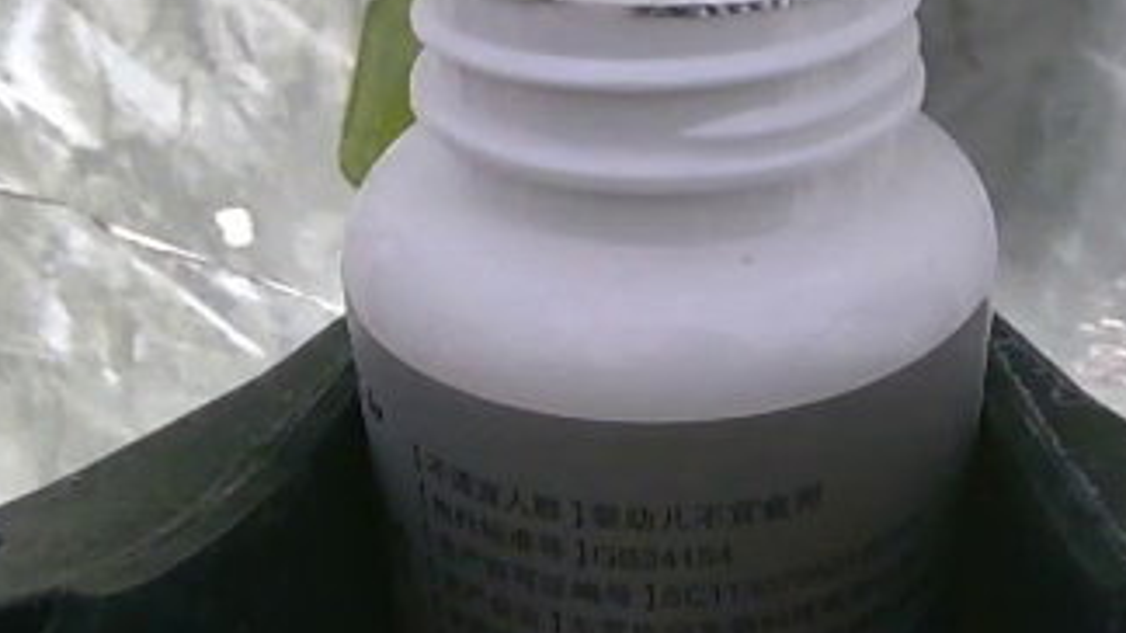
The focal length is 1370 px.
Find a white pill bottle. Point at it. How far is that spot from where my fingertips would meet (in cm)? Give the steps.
Where the fingertips would meet: pixel (702, 310), depth ≈ 14.9 cm
White pill bottle: pixel (672, 245), depth ≈ 8.6 cm
Ahead = object depth − fingertip depth = 8.6 − 14.9 = -6.3 cm
Right of the fingertips ≈ 0.1 cm
Down from the fingertips ≈ -1.2 cm
Straight-line distance = √(ahead² + right² + down²) = √((-6.3)² + 0.1² + (-1.2)²) = 6.4 cm
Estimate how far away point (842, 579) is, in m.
0.09
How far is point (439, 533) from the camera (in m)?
0.10
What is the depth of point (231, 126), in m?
0.20
